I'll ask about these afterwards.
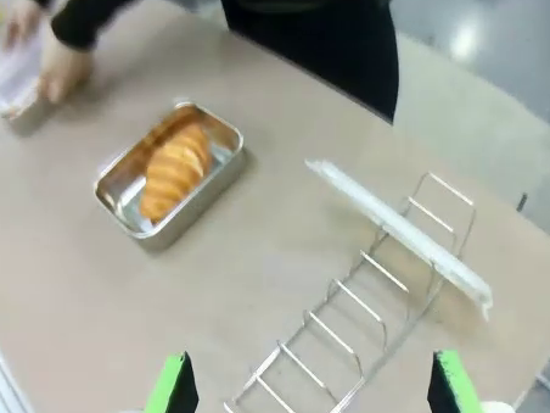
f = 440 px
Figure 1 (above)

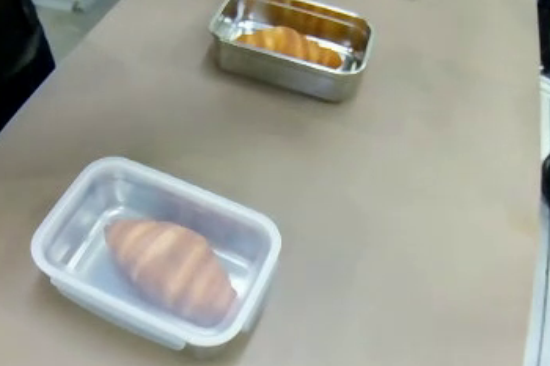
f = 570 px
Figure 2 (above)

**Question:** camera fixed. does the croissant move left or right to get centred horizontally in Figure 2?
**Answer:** right

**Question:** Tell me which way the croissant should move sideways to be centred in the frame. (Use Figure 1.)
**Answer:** right

